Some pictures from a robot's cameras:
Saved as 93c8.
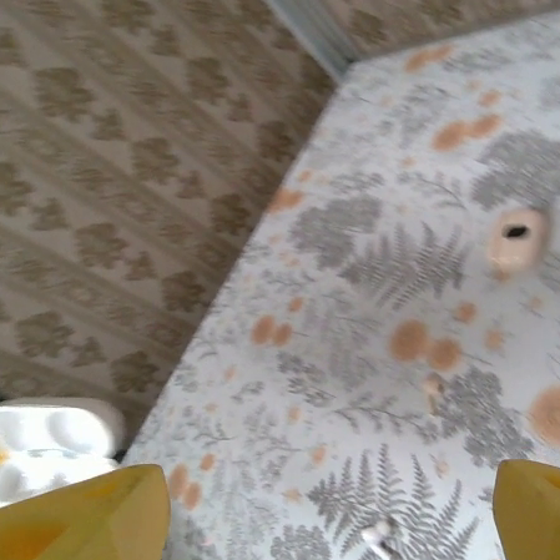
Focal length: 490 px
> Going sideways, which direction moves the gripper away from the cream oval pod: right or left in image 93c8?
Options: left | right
left
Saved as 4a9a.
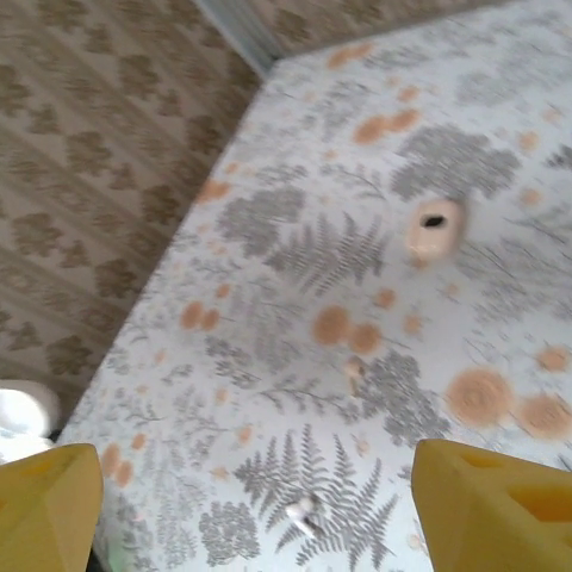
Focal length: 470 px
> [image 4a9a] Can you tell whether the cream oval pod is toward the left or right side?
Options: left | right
right
